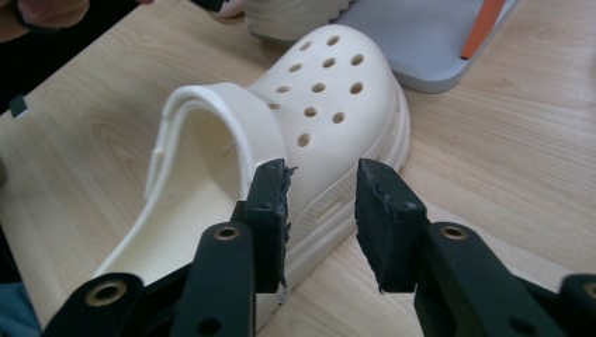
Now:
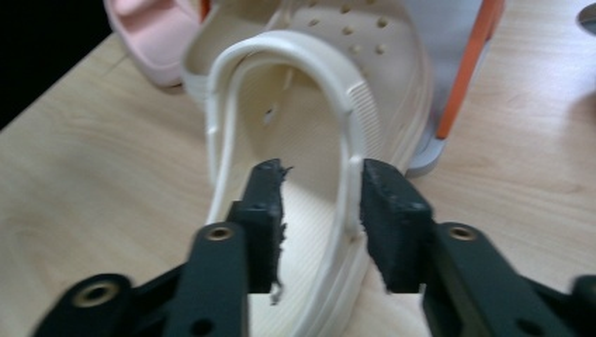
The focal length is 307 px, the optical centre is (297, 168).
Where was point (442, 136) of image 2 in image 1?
[465, 57]
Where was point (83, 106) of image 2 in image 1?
[150, 32]
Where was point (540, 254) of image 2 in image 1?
[540, 154]
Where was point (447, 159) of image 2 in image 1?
[469, 79]
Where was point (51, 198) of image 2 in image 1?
[121, 101]
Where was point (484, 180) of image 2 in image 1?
[500, 96]
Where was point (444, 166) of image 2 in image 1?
[466, 84]
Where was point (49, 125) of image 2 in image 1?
[121, 47]
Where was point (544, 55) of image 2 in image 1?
out of view
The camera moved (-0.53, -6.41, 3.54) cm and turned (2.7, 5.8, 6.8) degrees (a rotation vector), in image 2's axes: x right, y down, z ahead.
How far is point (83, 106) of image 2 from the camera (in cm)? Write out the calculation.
In image 1: (150, 32)
Lens distortion: small
Without the rotation = (150, 32) rotated by (-2.7, -5.8, -6.8) degrees = (98, 62)
Parallax in y = 62 - 106 = -44 px
Pixels from centre = 62 - 168 = -106 px
Depth = (focal length * move down - pixels from centre * move ahead) / parallax = (307 * (-6.41) - (-106) * 3.54) / (-44) = (-1967.87 - (-375.24)) / (-44) = -1592.63 / (-44) = 36.2 cm
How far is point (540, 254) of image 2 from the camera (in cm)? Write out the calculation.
In image 1: (540, 154)
Lens distortion: small
Without the rotation = (540, 154) rotated by (-2.7, -5.8, -6.8) degrees = (490, 144)
Parallax in y = 144 - 254 = -110 px
Pixels from centre = 144 - 168 = -24 px
Depth = (focal length * move down - pixels from centre * move ahead) / parallax = (307 * (-6.41) - (-24) * 3.54) / (-110) = (-1967.87 - (-84.96)) / (-110) = -1882.91 / (-110) = 17.1 cm
